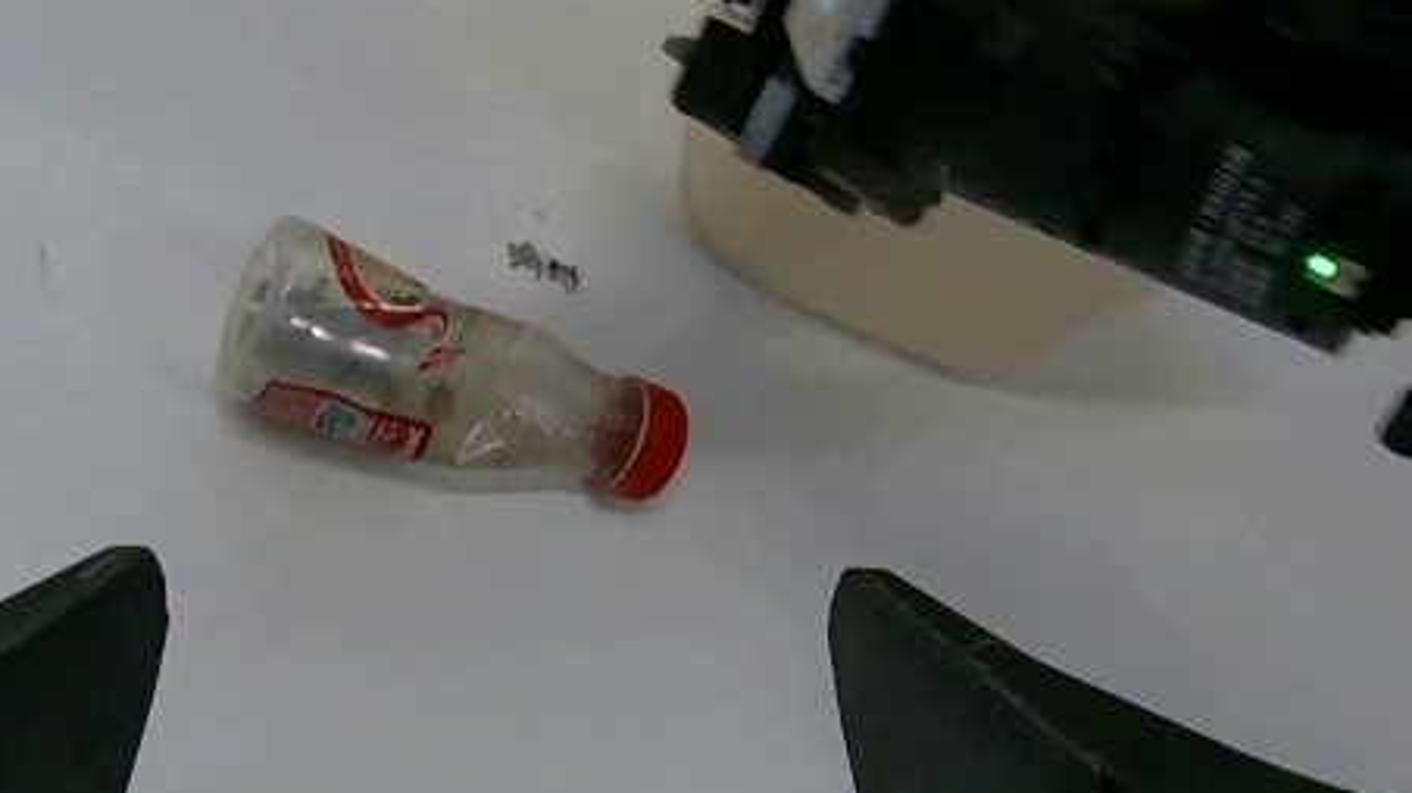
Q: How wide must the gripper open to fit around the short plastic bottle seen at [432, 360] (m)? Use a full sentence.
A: A gripper closing on the short plastic bottle seen at [432, 360] needs an opening of about 0.054 m.
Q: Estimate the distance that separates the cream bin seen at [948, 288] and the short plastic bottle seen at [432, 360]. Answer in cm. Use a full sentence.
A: The segment joining the cream bin seen at [948, 288] and the short plastic bottle seen at [432, 360] has a length of 21.4 cm.
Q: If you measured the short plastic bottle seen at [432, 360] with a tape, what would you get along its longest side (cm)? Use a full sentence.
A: The true length of the short plastic bottle seen at [432, 360], not its pixel size, is 14.9 cm.
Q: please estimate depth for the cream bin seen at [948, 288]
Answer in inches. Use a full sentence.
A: The cream bin seen at [948, 288] sits 18.2 in from the camera.
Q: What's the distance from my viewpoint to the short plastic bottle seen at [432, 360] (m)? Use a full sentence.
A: The short plastic bottle seen at [432, 360] is at a depth of 0.361 m.
